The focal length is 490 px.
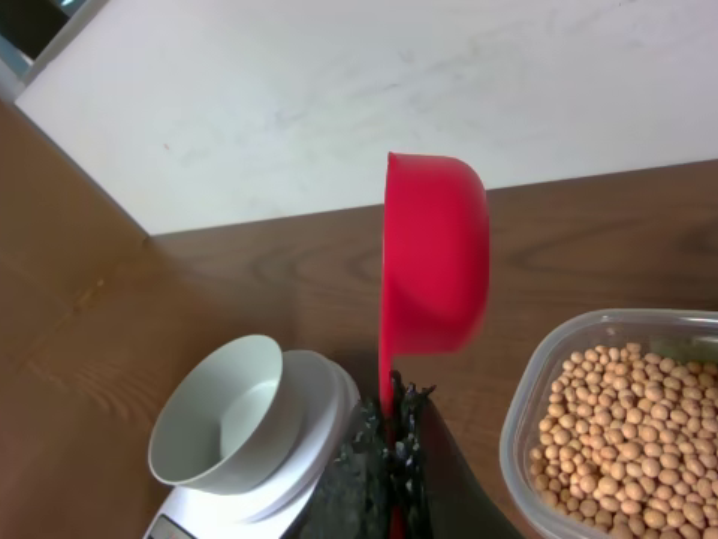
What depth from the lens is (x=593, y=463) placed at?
0.214 m

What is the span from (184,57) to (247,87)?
9.2 cm

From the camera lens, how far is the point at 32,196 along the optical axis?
954 millimetres

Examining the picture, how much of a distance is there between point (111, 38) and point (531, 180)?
56.7cm

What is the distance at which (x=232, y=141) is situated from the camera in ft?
2.226

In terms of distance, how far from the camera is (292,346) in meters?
0.506

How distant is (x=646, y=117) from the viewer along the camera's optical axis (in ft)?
1.234

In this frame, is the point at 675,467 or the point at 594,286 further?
the point at 594,286

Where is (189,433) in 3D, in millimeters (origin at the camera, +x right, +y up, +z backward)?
(-132, -128, -383)

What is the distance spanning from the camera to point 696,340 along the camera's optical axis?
0.718 ft

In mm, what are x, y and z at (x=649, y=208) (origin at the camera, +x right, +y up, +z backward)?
(233, 48, -376)

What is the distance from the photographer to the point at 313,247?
63.9 centimetres

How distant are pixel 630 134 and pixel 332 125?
309 mm

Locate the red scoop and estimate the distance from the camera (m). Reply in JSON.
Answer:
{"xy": [433, 255], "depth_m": 0.095}

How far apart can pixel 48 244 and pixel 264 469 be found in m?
0.869

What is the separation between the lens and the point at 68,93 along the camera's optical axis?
2.663 ft

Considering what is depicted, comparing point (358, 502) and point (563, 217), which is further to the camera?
point (563, 217)

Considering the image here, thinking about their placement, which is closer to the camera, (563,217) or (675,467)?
(675,467)
